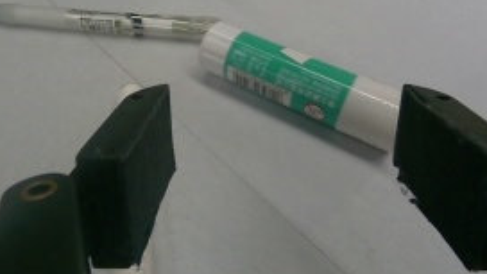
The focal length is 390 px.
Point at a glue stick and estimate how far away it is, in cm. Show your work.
Position in the image: (339, 97)
Opposite edges: (291, 108), (311, 57)
Size in the image = √((311 - 291)² + (108 - 57)²) = 55 px
Actual size ≈ 2.4 cm
Depth = focal length · actual size / size in the image = 390 · 2.4 / 55 = 17.0 cm
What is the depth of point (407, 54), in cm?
21.2
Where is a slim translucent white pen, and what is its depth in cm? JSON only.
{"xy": [133, 24], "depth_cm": 20.8}
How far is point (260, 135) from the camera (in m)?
0.175
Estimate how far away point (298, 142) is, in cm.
17.3
